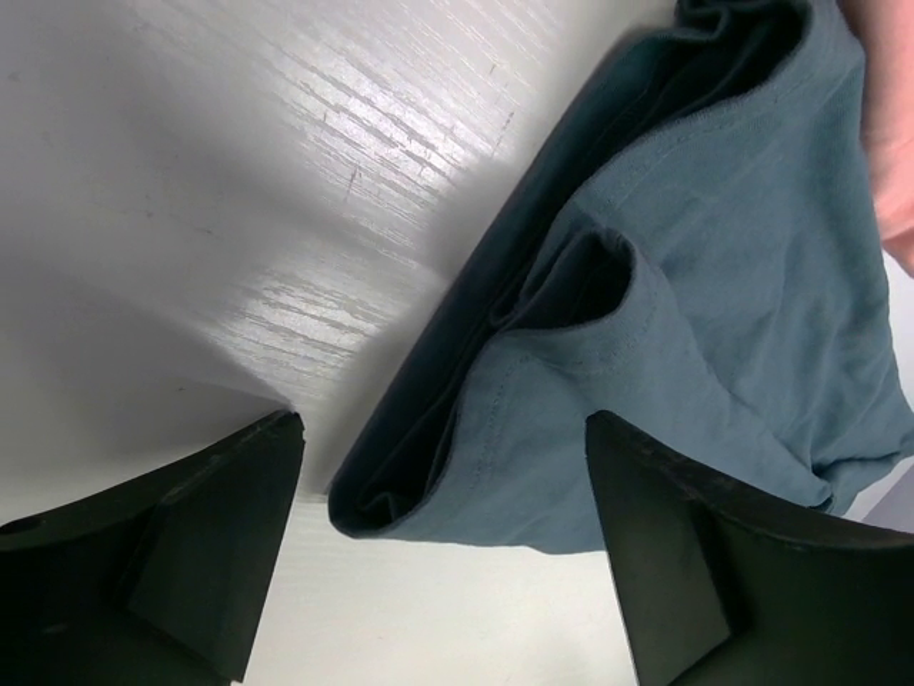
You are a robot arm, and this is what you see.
Sliding the large dark teal-blue cotton tee @ (747, 365) over to the pink t-shirt @ (880, 32) would move it in the image in this vertical direction: up.
toward the pink t-shirt @ (880, 32), the camera-relative depth direction for the large dark teal-blue cotton tee @ (747, 365): closer
In the image, the sideways direction away from the pink t-shirt @ (880, 32) for the gripper is left.
Relative to the gripper, the large dark teal-blue cotton tee @ (747, 365) is on the right.
